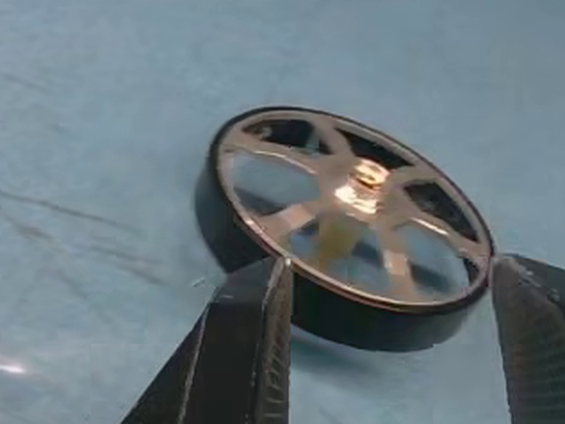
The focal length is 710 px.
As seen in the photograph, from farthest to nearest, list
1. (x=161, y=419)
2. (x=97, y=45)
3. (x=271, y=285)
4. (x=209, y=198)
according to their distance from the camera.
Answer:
(x=97, y=45) > (x=209, y=198) > (x=271, y=285) > (x=161, y=419)

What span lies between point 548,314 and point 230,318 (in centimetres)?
3.6

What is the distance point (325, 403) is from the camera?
185mm

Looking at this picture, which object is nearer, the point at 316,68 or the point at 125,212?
the point at 125,212

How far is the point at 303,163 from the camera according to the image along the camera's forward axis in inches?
7.43

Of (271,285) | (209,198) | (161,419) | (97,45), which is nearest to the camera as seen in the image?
(161,419)

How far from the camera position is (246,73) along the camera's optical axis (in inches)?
10.18

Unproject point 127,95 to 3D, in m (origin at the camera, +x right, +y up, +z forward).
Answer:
(-0.051, 0.039, 0.236)

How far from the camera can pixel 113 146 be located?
21.9 centimetres

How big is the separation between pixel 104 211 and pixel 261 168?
0.05m

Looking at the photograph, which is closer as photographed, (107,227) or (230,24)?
(107,227)

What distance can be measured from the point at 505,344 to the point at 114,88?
174mm

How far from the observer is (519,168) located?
266mm

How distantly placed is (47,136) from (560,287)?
17.1 cm

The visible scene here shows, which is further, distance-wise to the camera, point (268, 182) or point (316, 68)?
point (316, 68)

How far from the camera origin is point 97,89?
233 millimetres

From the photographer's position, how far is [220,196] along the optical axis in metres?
0.17

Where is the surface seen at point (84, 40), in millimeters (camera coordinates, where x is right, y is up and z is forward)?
(-69, 60, 248)

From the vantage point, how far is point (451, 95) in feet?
0.93

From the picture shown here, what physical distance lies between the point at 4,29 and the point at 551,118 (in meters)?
0.22

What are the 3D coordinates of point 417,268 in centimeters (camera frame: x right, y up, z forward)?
(3.4, -1.4, 17.6)

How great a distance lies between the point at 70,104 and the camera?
0.23m
